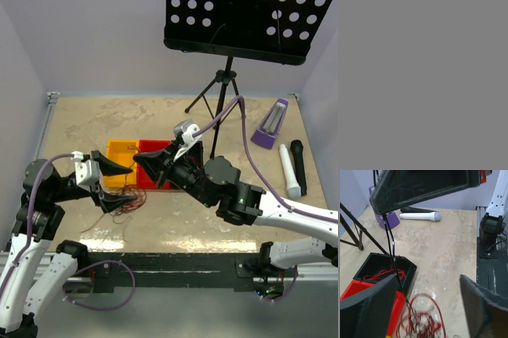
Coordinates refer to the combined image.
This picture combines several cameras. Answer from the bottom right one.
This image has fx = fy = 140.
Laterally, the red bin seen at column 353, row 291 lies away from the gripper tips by 25.7 cm to the left.
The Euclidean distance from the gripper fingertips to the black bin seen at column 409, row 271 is 35.3 cm.
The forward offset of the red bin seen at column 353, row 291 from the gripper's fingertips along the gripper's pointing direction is 12.6 cm.
